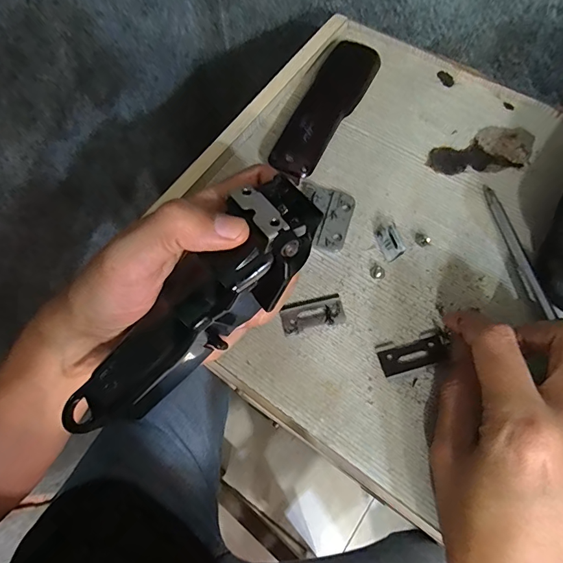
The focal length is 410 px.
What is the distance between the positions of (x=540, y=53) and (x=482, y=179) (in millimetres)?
120

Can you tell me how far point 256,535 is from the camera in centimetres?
87.0

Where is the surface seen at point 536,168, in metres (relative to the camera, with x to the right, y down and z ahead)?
(0.181, -0.080, 0.294)

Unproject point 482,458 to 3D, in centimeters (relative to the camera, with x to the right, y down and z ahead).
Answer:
(8.9, 7.8, 18.2)

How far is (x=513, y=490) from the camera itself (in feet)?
0.557

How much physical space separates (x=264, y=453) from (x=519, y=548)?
947 millimetres

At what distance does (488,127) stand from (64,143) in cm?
43.1

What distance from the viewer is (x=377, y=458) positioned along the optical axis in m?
0.232

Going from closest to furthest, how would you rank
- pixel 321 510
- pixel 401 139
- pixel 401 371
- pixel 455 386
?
1. pixel 455 386
2. pixel 401 371
3. pixel 401 139
4. pixel 321 510

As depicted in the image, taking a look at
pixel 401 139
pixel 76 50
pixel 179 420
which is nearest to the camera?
pixel 401 139

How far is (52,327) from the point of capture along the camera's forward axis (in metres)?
0.237

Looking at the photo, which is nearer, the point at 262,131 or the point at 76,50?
the point at 262,131

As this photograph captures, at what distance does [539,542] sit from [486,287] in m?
0.145

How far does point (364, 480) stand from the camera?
18.55 inches

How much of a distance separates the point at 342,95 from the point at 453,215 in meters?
0.128

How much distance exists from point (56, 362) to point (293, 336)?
14.8cm

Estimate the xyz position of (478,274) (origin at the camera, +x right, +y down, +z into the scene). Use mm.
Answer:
(129, -5, 269)

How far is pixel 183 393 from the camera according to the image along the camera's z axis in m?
0.606

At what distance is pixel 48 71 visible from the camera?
407mm

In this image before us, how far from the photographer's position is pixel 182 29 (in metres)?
0.532

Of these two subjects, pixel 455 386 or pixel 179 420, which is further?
pixel 179 420

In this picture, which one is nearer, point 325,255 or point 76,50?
point 325,255

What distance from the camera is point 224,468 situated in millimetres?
1046
